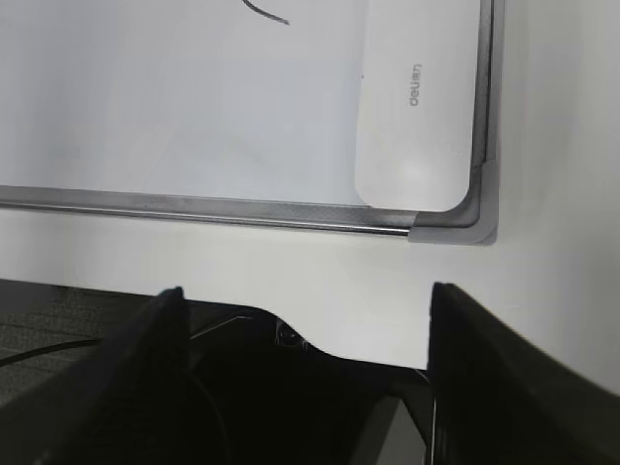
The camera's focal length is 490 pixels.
Is the grey corner cap at <458, 223> more remote from the camera than the spot at <99, 361>?
Answer: Yes
how about the spot at <547, 317>, is it farther than 20 centimeters from the camera
Answer: Yes
Estimate depth: the spot at <289, 282>. In centimetres, please. Reply in plain English.
Answer: The depth at the spot at <289, 282> is 30.1 centimeters.
What distance separates the spot at <274, 37> from the camera (centimetres)? Reply in plain English.
Answer: From the lens, the spot at <274, 37> is about 31.1 centimeters away.
How far does the camera sit from the spot at <275, 38> (centimetres)? Reply in plain English.
Answer: The distance between the camera and the spot at <275, 38> comes out to 31.1 centimeters.
distance camera the spot at <209, 37>
In centimetres, please. Reply in plain English.
Answer: The picture puts the spot at <209, 37> at a depth of 32.5 centimeters.
